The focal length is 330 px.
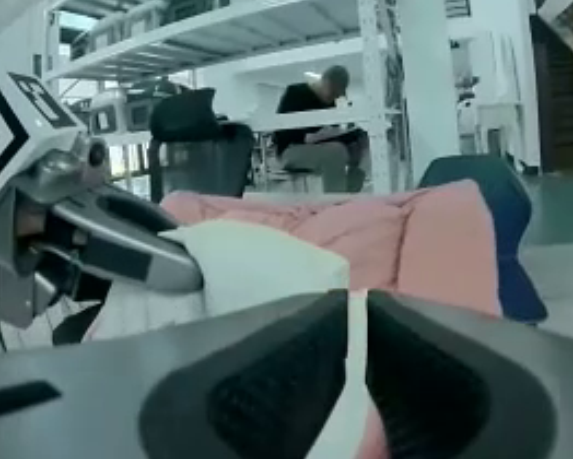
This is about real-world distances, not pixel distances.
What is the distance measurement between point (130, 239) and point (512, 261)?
4.082ft

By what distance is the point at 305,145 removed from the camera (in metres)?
2.03

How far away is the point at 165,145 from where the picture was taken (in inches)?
47.92

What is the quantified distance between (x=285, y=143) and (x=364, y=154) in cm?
54.7

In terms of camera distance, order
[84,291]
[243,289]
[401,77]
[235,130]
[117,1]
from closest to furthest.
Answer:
[243,289]
[84,291]
[235,130]
[401,77]
[117,1]

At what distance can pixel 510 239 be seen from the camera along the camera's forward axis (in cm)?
104.3

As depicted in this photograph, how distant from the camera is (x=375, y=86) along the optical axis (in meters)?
0.89

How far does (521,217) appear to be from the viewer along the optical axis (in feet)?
3.22

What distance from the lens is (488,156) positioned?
106.0 cm

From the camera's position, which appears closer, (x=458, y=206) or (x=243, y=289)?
(x=243, y=289)

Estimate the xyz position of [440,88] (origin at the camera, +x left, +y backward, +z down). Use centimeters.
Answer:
(-63.7, -117.9, -57.0)

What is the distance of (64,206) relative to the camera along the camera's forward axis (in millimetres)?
206

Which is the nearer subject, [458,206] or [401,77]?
[458,206]

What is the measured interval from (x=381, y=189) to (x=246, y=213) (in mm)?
503

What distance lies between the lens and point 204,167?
3.648ft

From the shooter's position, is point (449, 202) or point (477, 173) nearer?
point (449, 202)

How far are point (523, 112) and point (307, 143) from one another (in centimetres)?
239.7

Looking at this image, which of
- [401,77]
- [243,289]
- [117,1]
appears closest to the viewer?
[243,289]

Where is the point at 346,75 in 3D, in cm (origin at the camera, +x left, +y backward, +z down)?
(-38.6, -203.1, -103.1)

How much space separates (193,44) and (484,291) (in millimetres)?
1537

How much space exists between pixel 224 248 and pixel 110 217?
7.9cm

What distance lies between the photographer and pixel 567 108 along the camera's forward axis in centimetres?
299.3

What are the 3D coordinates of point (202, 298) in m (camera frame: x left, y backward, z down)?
(0.053, -0.219, 0.044)
